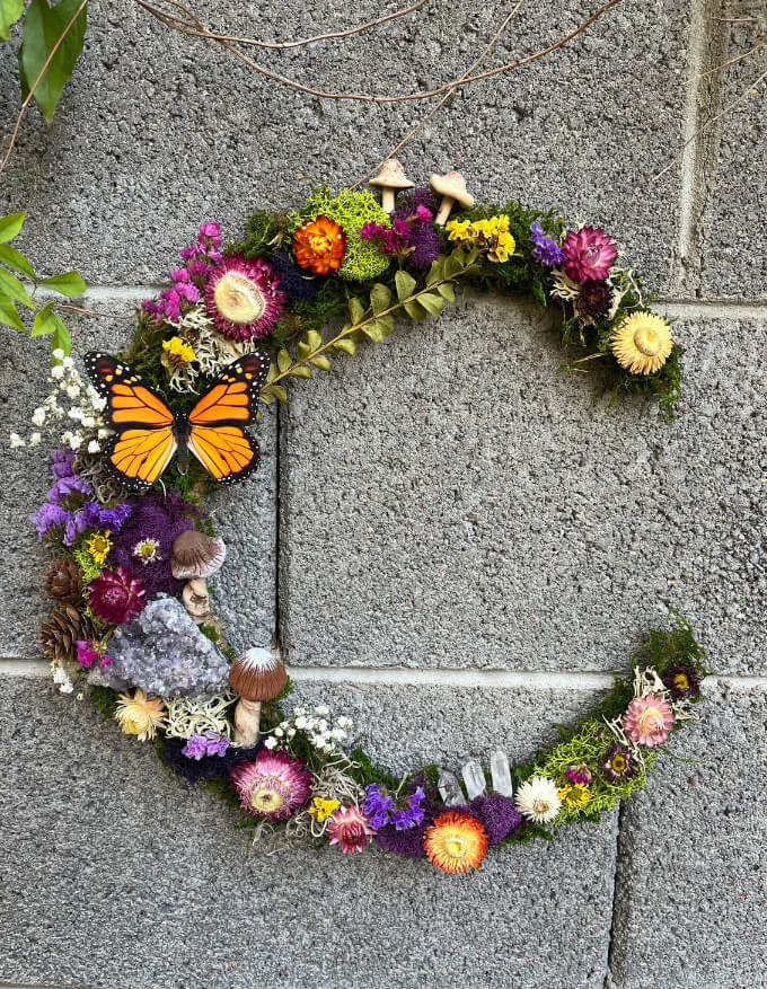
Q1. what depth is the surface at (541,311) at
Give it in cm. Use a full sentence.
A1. The camera sees the surface at (541,311) at a depth of 51.1 cm.

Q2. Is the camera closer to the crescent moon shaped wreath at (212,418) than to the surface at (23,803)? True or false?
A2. true

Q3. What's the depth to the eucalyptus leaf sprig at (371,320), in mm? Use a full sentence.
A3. The z-distance from the camera to the eucalyptus leaf sprig at (371,320) is 493 mm.

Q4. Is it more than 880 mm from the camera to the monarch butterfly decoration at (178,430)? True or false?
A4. false

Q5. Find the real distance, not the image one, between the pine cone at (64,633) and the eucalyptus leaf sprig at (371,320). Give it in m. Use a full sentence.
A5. distance from the pine cone at (64,633) to the eucalyptus leaf sprig at (371,320) is roughly 0.250 m

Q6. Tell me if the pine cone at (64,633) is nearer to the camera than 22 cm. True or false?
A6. false

